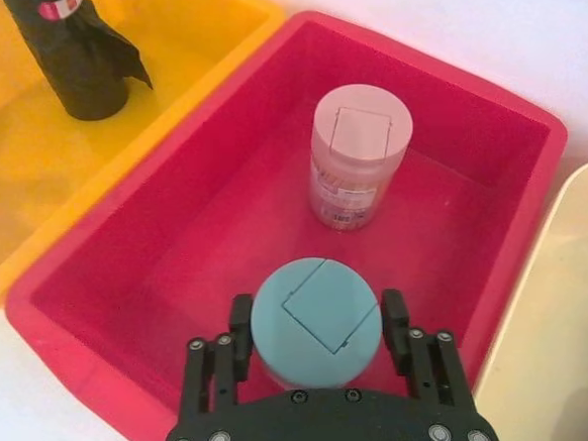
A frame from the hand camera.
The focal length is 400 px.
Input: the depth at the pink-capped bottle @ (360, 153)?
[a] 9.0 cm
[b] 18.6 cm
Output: [b] 18.6 cm
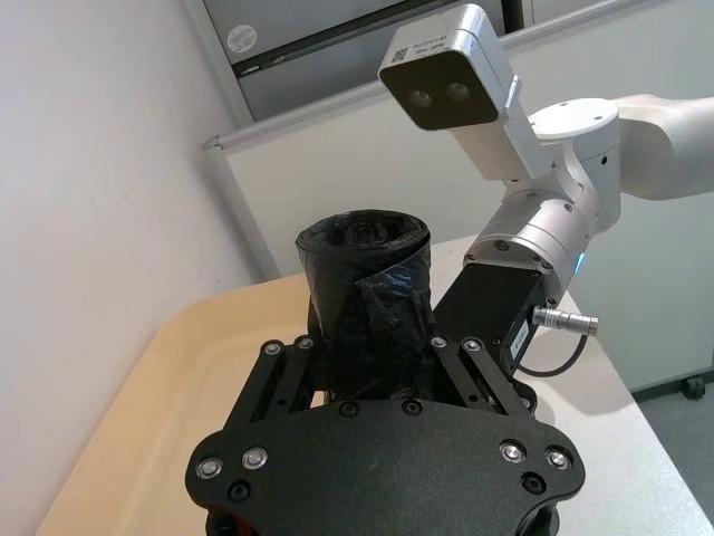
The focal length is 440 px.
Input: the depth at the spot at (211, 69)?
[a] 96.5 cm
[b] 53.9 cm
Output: [a] 96.5 cm
